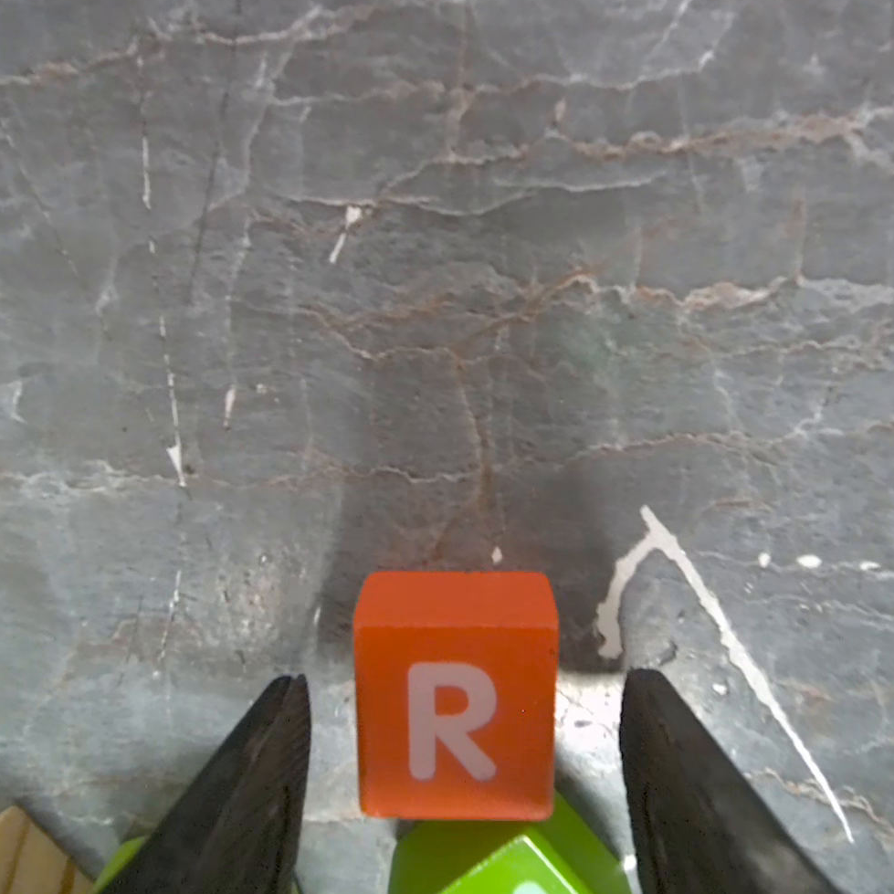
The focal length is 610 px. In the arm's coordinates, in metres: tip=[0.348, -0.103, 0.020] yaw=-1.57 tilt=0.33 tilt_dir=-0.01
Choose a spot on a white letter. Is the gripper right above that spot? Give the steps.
White letter: pixel (432, 675)
Going straight down, the gripper lands at: (466, 716)
Error right in the picture ≈ -0.005 m
Error up in the picture ≈ 0.013 m
Picture right, in the arm's axes = (cos(yaw), sin(yaw)) = (cos(-1.57), sin(-1.57)) = (0.001, -1.000)
Picture up, in the arm's axes = (-sin(yaw), cos(yaw)) = (1.000, 0.001)
Move = error right * picture right + error up * picture up = -0.005 * (0.001, -1.000) + 0.013 * (1.000, 0.001) = (0.013, 0.005) m
Goal = tip + move = (0.348, -0.103) + (0.013, 0.005) = (0.361, -0.098) m
Distance to move = sqrt(0.013^2 + 0.005^2) = 0.014 m
Lined up (within 0.02 m)? 0.014 < 0.02, so yes
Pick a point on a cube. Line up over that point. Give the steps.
Cube: pixel (5, 888)
Going straight down, the gripper lands at: (466, 716)
Error right in the picture ≈ -0.075 m
Error up in the picture ≈ -0.029 m
Picture right, in the arm's axes = (cos(yaw), sin(yaw)) = (cos(-1.57), sin(-1.57)) = (0.001, -1.000)
Picture up, in the arm's axes = (-sin(yaw), cos(yaw)) = (1.000, 0.001)
Move = error right * picture right + error up * picture up = -0.075 * (0.001, -1.000) + (-0.029) * (1.000, 0.001) = (-0.029, 0.075) m
Goal = tip + move = (0.348, -0.103) + (-0.029, 0.075) = (0.319, -0.028) m
Distance to move = sqrt((-0.029)^2 + 0.075^2) = 0.080 m
Lined up already (within 0.02 m)? 0.080 >= 0.02, so no
